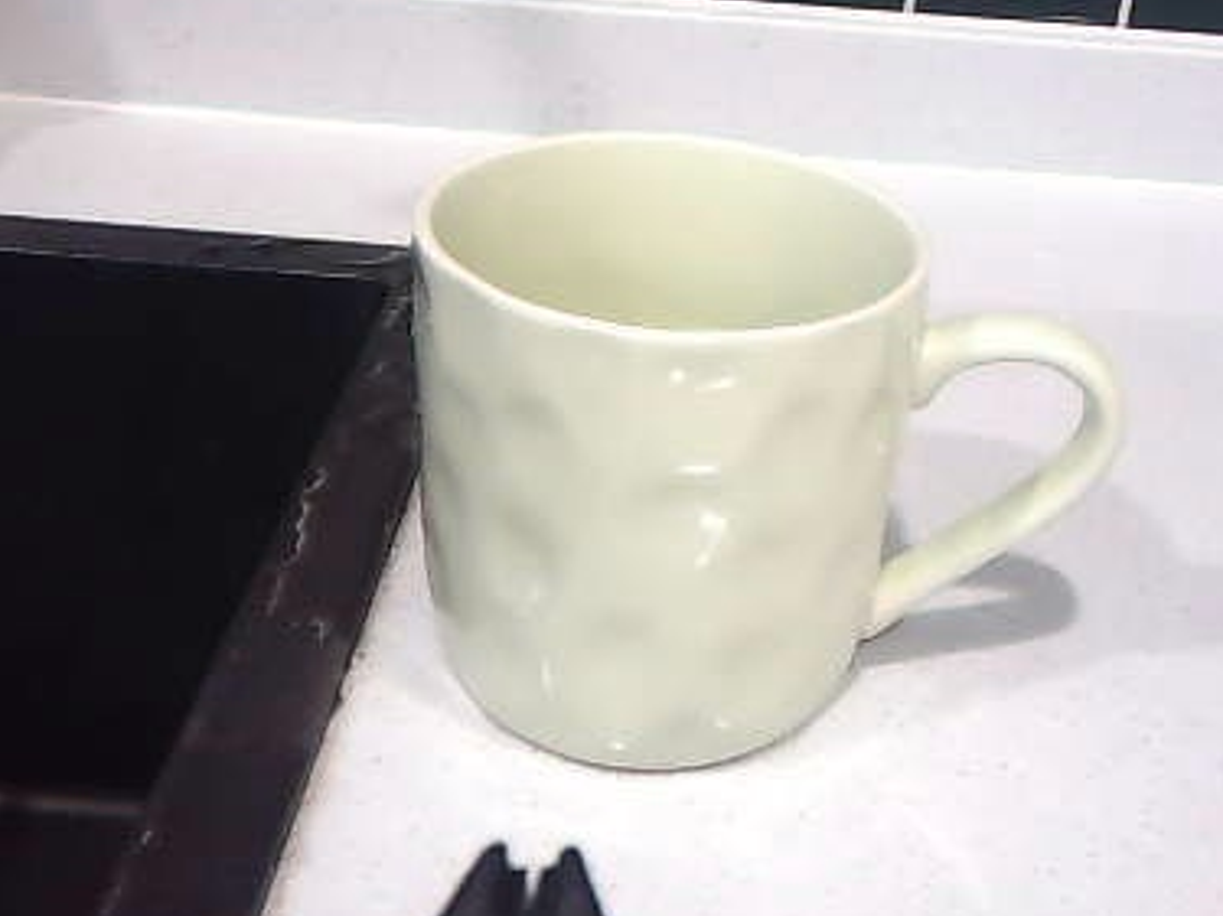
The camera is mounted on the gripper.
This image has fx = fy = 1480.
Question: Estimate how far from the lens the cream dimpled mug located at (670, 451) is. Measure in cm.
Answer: Roughly 23.7 cm.

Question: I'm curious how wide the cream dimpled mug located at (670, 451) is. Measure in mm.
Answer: 124 mm

